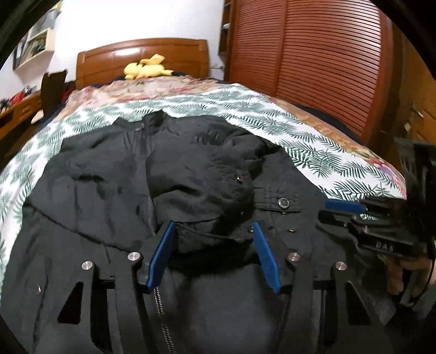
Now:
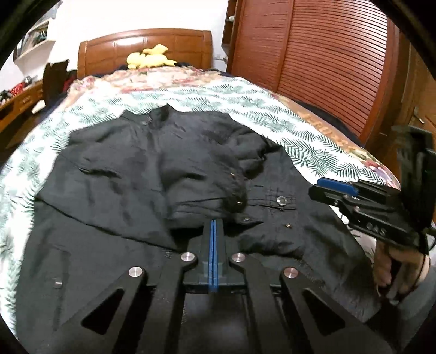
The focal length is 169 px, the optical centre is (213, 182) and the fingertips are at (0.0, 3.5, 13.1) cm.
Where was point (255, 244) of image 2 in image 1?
[253, 253]
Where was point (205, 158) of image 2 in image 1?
[198, 161]
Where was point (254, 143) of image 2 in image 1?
[251, 143]
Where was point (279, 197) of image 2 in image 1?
[280, 199]
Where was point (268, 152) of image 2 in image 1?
[266, 153]
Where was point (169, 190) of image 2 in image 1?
[157, 196]
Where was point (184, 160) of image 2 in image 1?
[176, 164]
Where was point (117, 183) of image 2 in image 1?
[104, 188]
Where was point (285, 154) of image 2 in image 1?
[285, 155]
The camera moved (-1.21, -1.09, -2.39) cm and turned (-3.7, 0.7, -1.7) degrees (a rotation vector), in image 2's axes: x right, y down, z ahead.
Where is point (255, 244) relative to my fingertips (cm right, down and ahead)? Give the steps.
Same point in image 1: (253, 253)
Lens distortion: small
Corrected for the turn = (253, 253) rotated by (3.7, -0.7, 1.7) degrees = (248, 241)
Disparity in x = 248 - 255 = -7 px, too small to triangulate
Estimated depth: about 17.3 cm
Right of the camera: about 4.6 cm
Down from the camera: about 6.8 cm
From the fingertips = (right, down, depth) - fingertips = (4.6, 6.8, 17.3) - (0.0, 3.5, 13.1) = (4.6, 3.3, 4.2) cm
If I closed now, would that point be between the fingertips? no
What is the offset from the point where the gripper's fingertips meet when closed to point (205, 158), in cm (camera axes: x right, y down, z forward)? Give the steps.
Same point in image 1: (198, 161)
Lens distortion: small
Corrected for the turn = (198, 161) rotated by (3.7, -0.7, 1.7) degrees = (197, 149)
Disparity in y = 149 - 158 = -9 px, too small to triangulate
Estimated depth: about 23.1 cm
Right of the camera: about -1.2 cm
Down from the camera: about -3.4 cm
From the fingertips = (right, down, depth) - fingertips = (-1.2, -3.4, 23.1) - (0.0, 3.5, 13.1) = (-1.2, -6.9, 10.0) cm
If I closed now, would that point be between the fingertips? no
